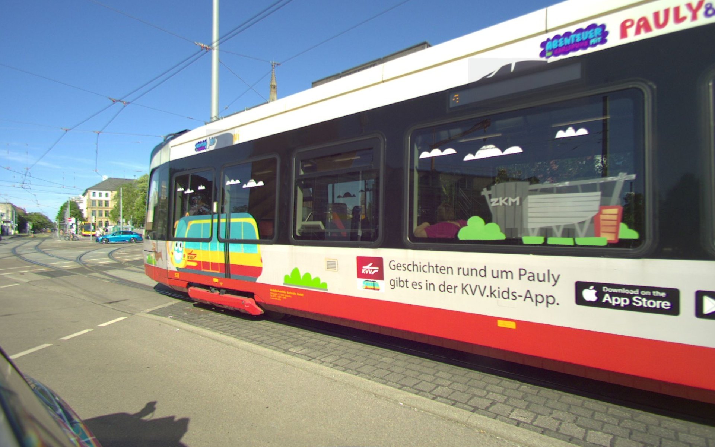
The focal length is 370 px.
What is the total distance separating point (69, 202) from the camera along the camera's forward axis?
67990 millimetres

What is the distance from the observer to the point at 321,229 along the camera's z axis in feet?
15.4

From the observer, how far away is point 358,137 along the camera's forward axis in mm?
4283

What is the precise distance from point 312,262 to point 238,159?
2132 mm

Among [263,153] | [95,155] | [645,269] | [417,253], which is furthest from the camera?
[95,155]

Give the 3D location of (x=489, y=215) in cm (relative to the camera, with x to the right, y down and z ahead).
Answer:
(129, -6, 350)

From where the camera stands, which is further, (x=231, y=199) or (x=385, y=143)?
(x=231, y=199)

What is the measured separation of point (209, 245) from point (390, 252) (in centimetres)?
365

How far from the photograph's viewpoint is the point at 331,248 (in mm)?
4481

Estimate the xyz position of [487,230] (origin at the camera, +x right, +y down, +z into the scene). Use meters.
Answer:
(1.23, 0.07, 3.37)

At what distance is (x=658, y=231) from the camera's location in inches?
101

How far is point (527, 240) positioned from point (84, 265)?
19.9 metres

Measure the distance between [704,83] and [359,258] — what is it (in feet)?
10.3

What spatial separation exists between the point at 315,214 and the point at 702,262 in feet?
12.1

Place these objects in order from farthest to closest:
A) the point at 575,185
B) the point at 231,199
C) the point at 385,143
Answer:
1. the point at 231,199
2. the point at 385,143
3. the point at 575,185

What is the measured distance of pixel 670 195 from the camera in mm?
2572

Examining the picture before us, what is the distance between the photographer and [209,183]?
6.33 metres

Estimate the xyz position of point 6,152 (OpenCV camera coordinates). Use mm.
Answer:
(-22434, -4396, 24161)

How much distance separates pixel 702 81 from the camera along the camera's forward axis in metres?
2.43

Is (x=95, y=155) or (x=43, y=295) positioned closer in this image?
(x=43, y=295)

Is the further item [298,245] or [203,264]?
[203,264]

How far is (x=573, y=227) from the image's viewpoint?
9.56 feet

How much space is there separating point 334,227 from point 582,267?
8.48 feet
